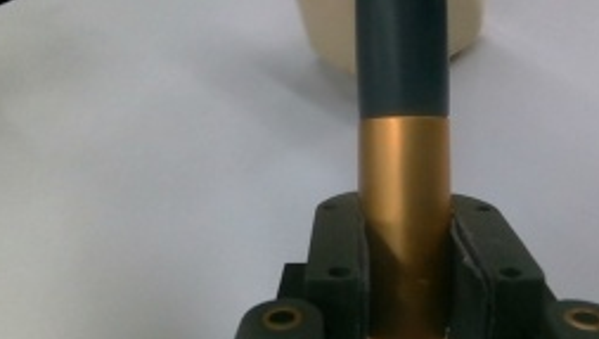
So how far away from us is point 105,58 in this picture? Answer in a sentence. The image puts point 105,58 at a depth of 384 millimetres.
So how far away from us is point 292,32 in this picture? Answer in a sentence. The image puts point 292,32 at a depth of 346 millimetres.
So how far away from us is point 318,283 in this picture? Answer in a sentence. The image puts point 318,283 at a depth of 71 millimetres.
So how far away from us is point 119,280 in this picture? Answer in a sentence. The image puts point 119,280 at a depth of 237 millimetres.
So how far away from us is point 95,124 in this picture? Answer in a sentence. The image puts point 95,124 at a depth of 329 millimetres.
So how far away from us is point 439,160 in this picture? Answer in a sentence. The image puts point 439,160 at a depth of 78 millimetres.
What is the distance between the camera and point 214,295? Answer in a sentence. The scene depth at point 214,295 is 218 millimetres.
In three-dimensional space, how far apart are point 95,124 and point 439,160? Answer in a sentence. Measured point to point, point 95,124 and point 439,160 are 291 millimetres apart.
